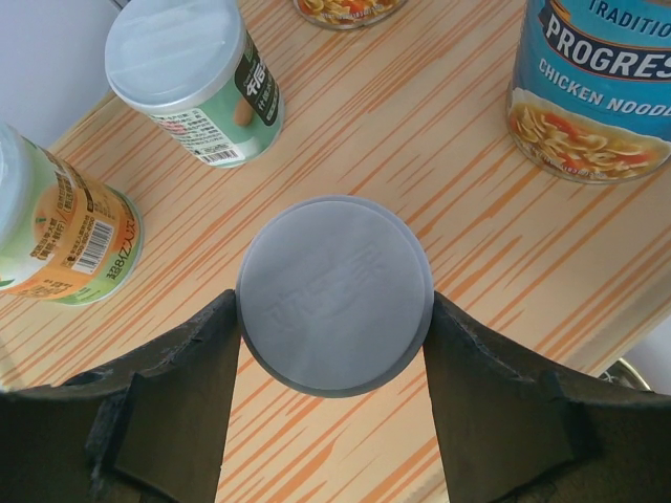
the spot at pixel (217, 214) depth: 23.4 cm
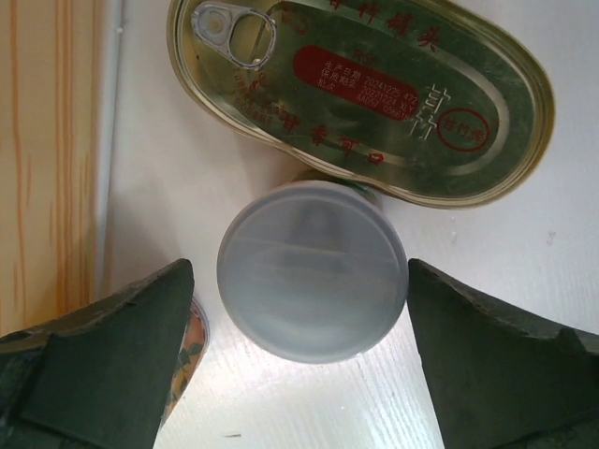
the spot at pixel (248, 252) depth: 12.9 cm
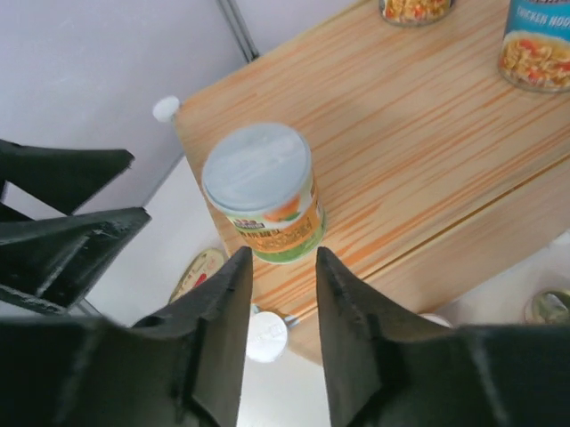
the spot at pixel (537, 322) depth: 44.6 cm
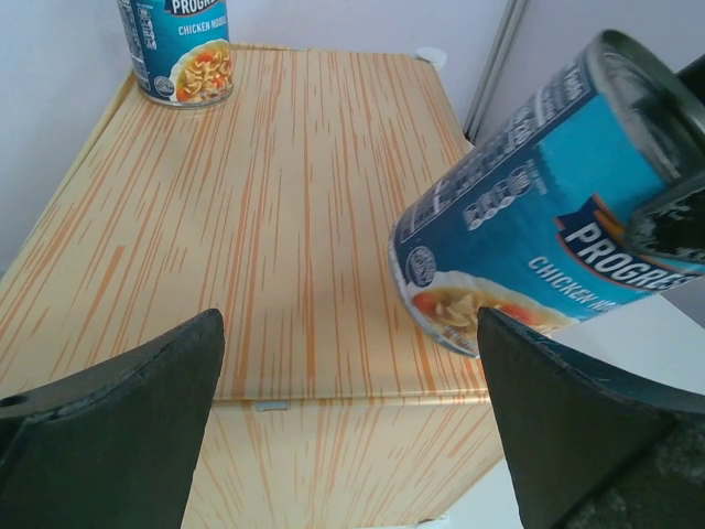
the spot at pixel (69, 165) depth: 55.3 cm
